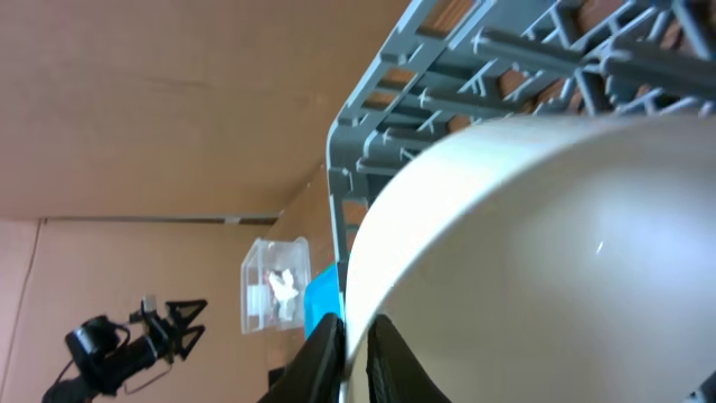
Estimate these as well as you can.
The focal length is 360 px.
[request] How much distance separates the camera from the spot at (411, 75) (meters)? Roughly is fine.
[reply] 0.30 metres
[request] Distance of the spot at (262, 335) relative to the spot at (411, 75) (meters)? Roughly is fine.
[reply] 1.12 metres
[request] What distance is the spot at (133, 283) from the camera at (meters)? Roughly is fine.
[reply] 1.08 metres
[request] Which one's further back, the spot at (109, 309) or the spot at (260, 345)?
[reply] the spot at (260, 345)
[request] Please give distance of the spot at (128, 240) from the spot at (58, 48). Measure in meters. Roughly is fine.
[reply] 0.88 metres
